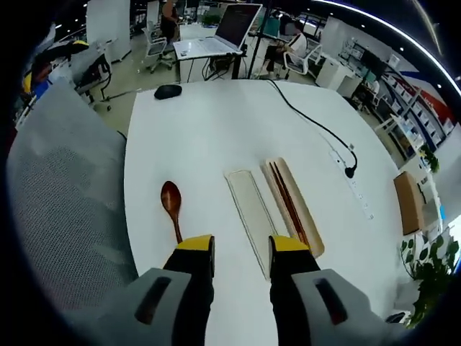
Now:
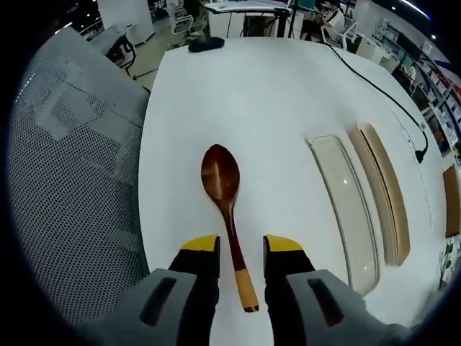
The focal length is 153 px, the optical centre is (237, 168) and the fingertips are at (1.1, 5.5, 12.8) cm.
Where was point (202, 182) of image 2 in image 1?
[161, 202]
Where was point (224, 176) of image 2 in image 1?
[172, 199]
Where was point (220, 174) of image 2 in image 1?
[170, 197]
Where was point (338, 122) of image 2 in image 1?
[254, 159]
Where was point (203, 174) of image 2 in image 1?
[162, 197]
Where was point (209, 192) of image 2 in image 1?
[165, 207]
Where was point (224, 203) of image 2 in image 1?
[172, 214]
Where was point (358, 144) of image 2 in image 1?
[266, 175]
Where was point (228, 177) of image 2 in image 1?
[175, 199]
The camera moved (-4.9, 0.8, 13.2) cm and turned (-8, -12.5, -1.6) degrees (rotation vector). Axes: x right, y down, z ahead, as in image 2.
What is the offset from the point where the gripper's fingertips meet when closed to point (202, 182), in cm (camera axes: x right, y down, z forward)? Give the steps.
Same point in image 1: (161, 202)
Lens distortion: too large to triangulate
Estimated depth ≈ 15.8 cm
Right of the camera = (x − centre x) × depth ÷ focal length = (202 − 237) × 15.8 ÷ 153 = -3.6 cm
Down from the camera = (y − centre y) × depth ÷ focal length = (182 − 168) × 15.8 ÷ 153 = 1.4 cm
From the fingertips = (right, down, depth) − fingertips = (-3.6, 1.4, 15.8) − (1.1, 5.5, 12.8) = (-4.7, -4.1, 3.0) cm
Between the fingers? no
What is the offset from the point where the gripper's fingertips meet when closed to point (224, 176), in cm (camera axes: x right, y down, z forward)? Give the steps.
Same point in image 1: (172, 199)
Lens distortion: too large to triangulate
Estimated depth ≈ 15.4 cm
Right of the camera = (x − centre x) × depth ÷ focal length = (224 − 237) × 15.4 ÷ 153 = -1.3 cm
Down from the camera = (y − centre y) × depth ÷ focal length = (176 − 168) × 15.4 ÷ 153 = 0.8 cm
From the fingertips = (right, down, depth) − fingertips = (-1.3, 0.8, 15.4) − (1.1, 5.5, 12.8) = (-2.4, -4.7, 2.6) cm
Between the fingers? no
